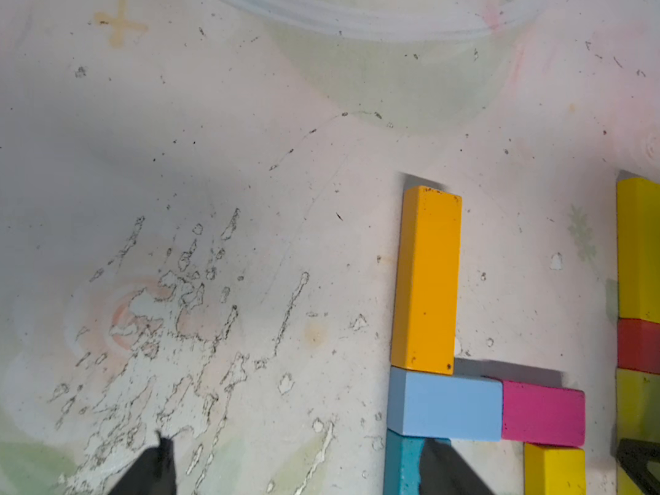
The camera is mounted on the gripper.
Q: Does aligning the hand with the yellow long block at 430,223 involve moving right? Answer yes or no.
A: yes
Q: which way in the cam pic up or down so the jaws face the long yellow-orange block at 553,466
Answer in a sentence.
A: To line up on the long yellow-orange block at 553,466, the camera view shows the gripper should go down.
Q: What lateral offset do the fingertips have to make up to be aligned with the long yellow-orange block at 553,466? Answer in a sentence.
A: Seen from the wrist camera, the long yellow-orange block at 553,466 is offset from the fingertips by 13.8 cm right.
